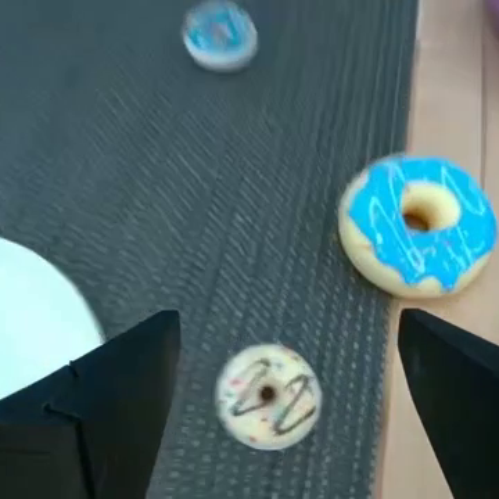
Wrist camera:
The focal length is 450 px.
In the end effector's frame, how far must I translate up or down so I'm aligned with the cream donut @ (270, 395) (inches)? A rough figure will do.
down 3 inches
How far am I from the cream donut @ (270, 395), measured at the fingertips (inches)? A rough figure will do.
4 inches
